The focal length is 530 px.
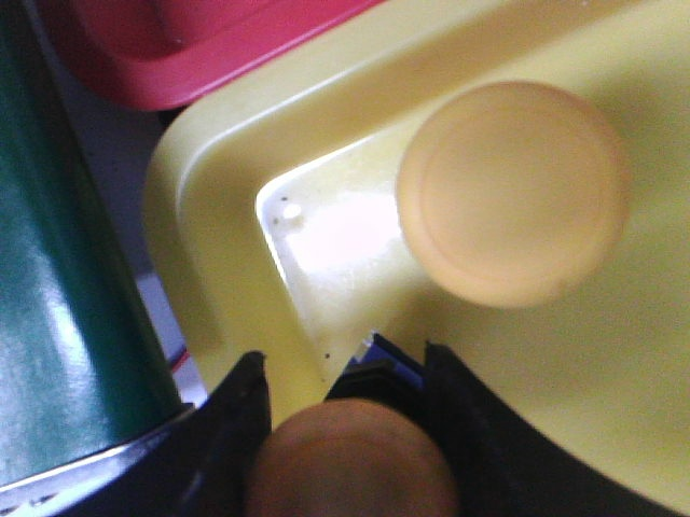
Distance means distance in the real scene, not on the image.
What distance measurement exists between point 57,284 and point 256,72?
7.5 centimetres

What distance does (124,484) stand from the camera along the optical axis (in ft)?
0.226

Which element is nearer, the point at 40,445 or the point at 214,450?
the point at 214,450

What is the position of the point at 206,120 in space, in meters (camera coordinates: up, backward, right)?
(0.036, -0.152, -0.039)

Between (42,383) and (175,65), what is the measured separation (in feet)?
0.302

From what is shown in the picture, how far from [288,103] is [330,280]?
0.062 metres

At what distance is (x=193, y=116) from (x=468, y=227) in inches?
3.72

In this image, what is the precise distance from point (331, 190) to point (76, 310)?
0.285ft

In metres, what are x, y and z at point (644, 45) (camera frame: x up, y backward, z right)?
(0.058, -0.155, 0.087)

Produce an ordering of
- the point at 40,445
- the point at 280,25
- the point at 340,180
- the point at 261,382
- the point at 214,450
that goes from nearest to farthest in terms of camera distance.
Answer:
the point at 214,450 → the point at 261,382 → the point at 40,445 → the point at 280,25 → the point at 340,180

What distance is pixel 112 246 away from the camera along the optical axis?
0.431ft

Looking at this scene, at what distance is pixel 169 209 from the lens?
0.155 metres

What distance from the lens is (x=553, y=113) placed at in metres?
0.090

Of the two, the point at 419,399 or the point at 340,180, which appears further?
the point at 340,180

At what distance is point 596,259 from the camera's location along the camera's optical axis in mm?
90

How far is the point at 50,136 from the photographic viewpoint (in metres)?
0.127

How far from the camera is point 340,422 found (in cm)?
9.2

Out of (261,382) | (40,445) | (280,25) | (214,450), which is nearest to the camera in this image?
(214,450)

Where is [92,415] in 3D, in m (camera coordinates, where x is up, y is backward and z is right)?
(-0.038, -0.121, -0.056)

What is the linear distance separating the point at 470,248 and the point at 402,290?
8.4 cm

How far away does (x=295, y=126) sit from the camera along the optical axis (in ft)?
0.516

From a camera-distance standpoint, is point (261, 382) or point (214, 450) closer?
point (214, 450)

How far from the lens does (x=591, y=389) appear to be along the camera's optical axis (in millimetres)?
165
